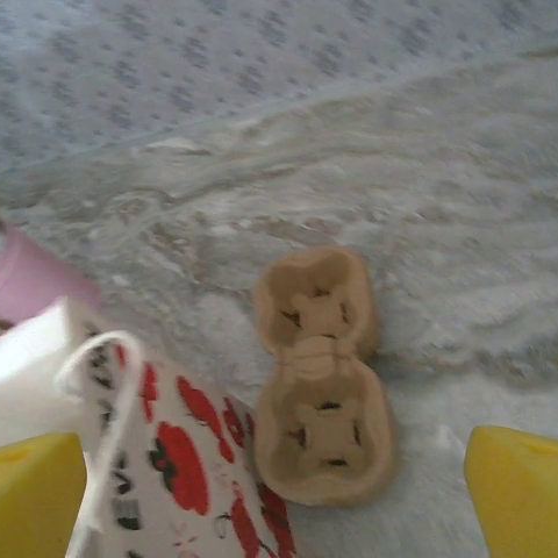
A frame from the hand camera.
[request] What's the forward offset of the brown pulp cup carrier from the fingertips along the tool axis? A rough figure will do. Reply in plain English.
[reply] Estimated 9 inches.
[request] The brown pulp cup carrier, relative to the gripper: left side or right side? Reply in plain English.
[reply] Going by the photo, right.
